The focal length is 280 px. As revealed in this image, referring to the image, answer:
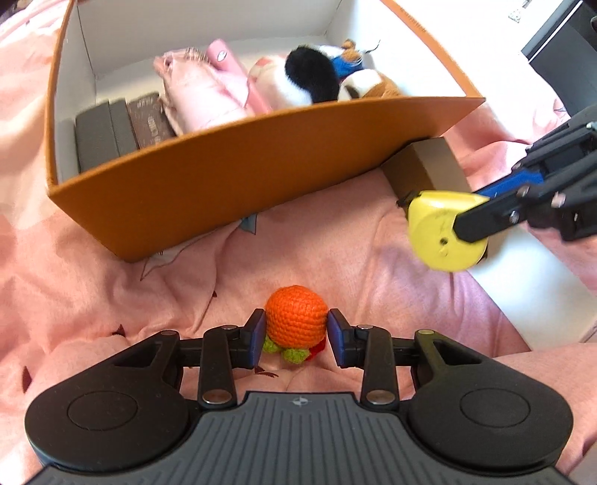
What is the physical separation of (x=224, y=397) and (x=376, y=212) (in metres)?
0.180

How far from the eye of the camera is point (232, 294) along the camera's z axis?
0.178 metres

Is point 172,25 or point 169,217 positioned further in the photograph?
point 172,25

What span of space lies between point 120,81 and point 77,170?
164 mm

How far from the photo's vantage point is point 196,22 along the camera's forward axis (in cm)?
20.9

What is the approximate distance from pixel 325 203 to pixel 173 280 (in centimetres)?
12.2

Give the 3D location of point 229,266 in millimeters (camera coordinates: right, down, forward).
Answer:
(-47, 11, 184)

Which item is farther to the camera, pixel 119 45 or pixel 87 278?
pixel 119 45

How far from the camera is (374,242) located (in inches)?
7.81

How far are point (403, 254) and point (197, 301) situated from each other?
150 mm

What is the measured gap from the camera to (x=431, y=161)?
0.185m

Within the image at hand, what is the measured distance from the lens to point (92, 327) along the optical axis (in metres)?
0.125

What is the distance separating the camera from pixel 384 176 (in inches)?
8.73

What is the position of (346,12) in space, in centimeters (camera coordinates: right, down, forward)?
(5.3, -26.9, 22.8)

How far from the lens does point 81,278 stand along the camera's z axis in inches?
5.05

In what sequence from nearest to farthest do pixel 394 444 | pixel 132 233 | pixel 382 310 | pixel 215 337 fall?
pixel 394 444
pixel 215 337
pixel 132 233
pixel 382 310

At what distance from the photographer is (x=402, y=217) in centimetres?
21.0

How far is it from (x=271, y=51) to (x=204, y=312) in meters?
0.275

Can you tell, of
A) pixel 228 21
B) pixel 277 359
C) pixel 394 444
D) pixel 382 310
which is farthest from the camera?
pixel 228 21

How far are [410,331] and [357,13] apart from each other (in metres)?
0.317

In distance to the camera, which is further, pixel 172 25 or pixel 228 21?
pixel 228 21

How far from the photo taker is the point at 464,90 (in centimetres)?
17.3

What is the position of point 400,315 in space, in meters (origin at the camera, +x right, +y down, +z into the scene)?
(0.073, 0.047, 0.187)
